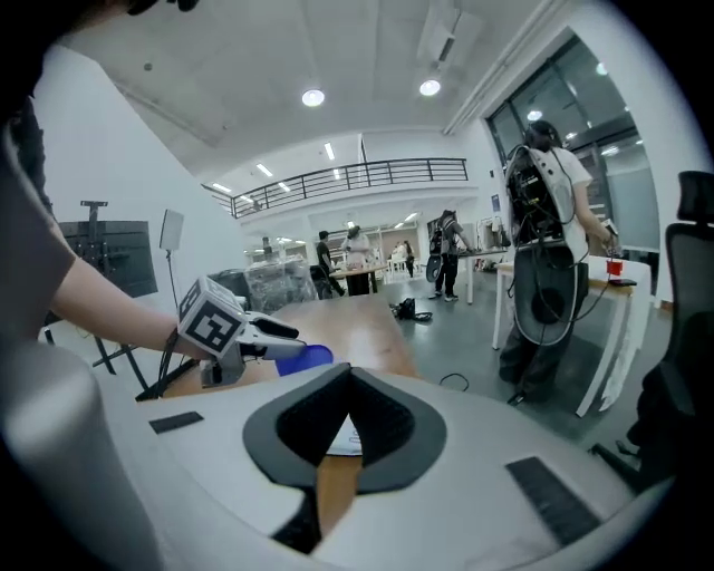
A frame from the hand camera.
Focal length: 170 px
> What is the depth value of the spot at pixel (280, 186)? Report lengths in m.
Depth: 4.58 m.
> Is the spot at pixel (441, 367) or is the spot at pixel (229, 312) the farther one from the camera?
Farther: the spot at pixel (441, 367)
> Please tell me the depth of the spot at pixel (235, 148) as seen from the camera. Report lengths in m.
Roughly 3.87 m.
> Does the gap between the lens and the spot at pixel (275, 221) exceed 8 m?
No.
> How far is the spot at pixel (464, 219) from me, looking through this camera? Report lengths in m.
The depth is 4.87 m.
